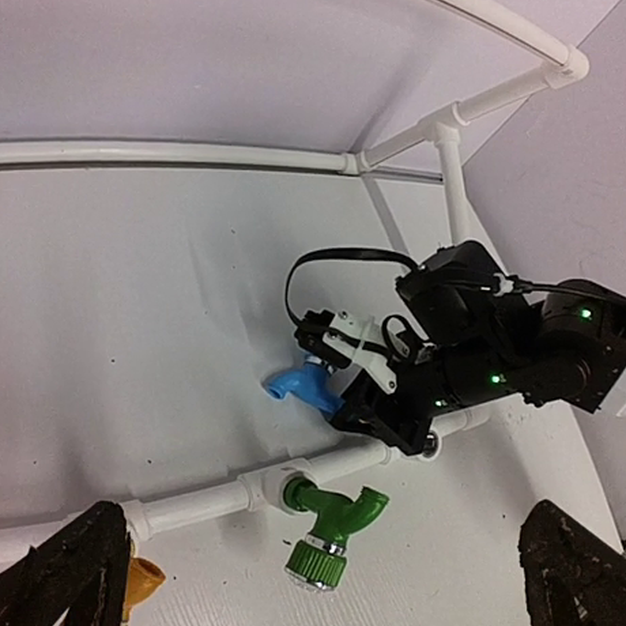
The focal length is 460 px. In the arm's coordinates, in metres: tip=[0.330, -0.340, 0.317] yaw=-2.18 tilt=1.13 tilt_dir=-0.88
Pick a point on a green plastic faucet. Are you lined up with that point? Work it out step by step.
Green plastic faucet: pixel (317, 561)
Where the gripper would land if lowered vertically: (139, 551)
Error right in the image ≈ 0.100 m
Error up in the image ≈ 0.002 m
Image right, in the arm's axes = (cos(yaw), sin(yaw)) = (cos(-2.18), sin(-2.18)) = (-0.572, -0.820)
Image up, in the arm's axes = (-sin(yaw), cos(yaw)) = (0.820, -0.572)
Move = error right × image right + error up × image up = 0.100 × (-0.572, -0.820) + 0.002 × (0.820, -0.572) = (-0.056, -0.083) m
Target = tip + move = (0.330, -0.340) + (-0.056, -0.083) = (0.274, -0.423) m
Distance to move = √((-0.056)² + (-0.083)²) = 0.100 m
Lined up (within 0.02 m)? 0.100 ≥ 0.02, so no
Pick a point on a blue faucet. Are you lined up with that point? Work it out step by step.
Blue faucet: pixel (305, 381)
Where the gripper would land if lowered vertically: (139, 551)
Error right in the image ≈ 0.133 m
Error up in the image ≈ 0.180 m
Image right, in the arm's axes = (cos(yaw), sin(yaw)) = (cos(-2.18), sin(-2.18)) = (-0.572, -0.820)
Image up, in the arm's axes = (-sin(yaw), cos(yaw)) = (0.820, -0.572)
Move = error right × image right + error up × image up = 0.133 × (-0.572, -0.820) + 0.180 × (0.820, -0.572) = (0.072, -0.212) m
Target = tip + move = (0.330, -0.340) + (0.072, -0.212) = (0.402, -0.552) m
Distance to move = √(0.072² + (-0.212)²) = 0.224 m
Lined up (within 0.02 m)? 0.224 ≥ 0.02, so no
